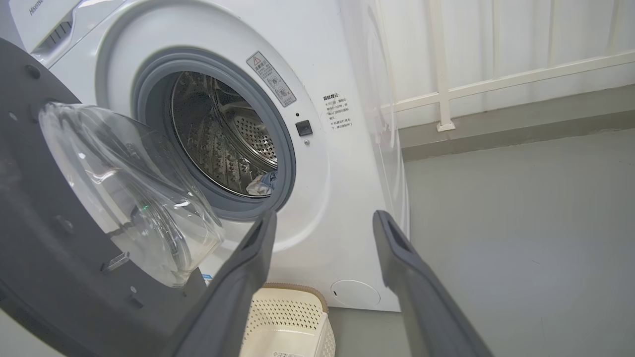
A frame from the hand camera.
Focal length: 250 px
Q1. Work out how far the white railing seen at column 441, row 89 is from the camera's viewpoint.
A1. about 898 millimetres

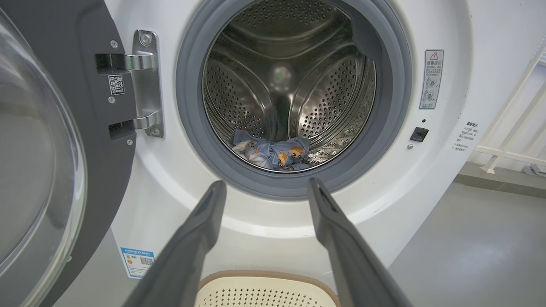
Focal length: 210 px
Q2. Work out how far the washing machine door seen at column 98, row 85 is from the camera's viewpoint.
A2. about 179 millimetres

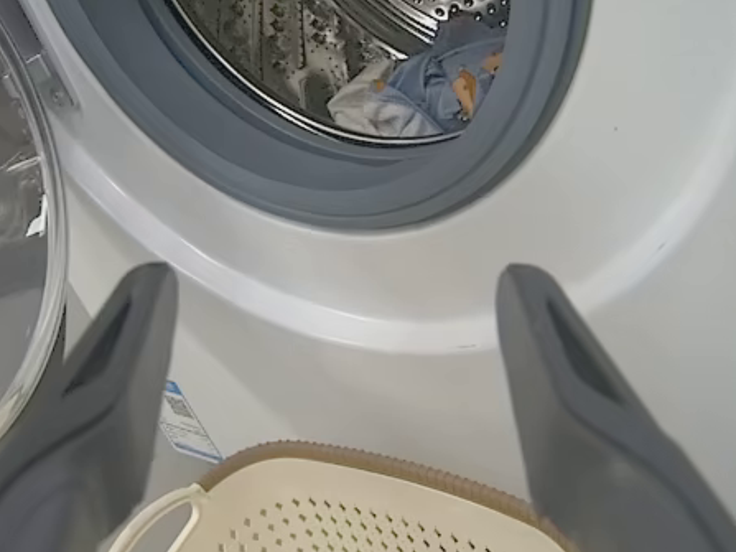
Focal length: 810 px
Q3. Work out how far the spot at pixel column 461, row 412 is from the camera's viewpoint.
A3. about 468 millimetres

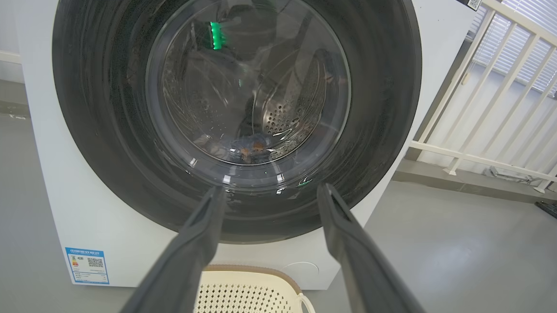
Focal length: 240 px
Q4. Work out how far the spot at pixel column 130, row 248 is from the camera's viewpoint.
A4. about 403 millimetres

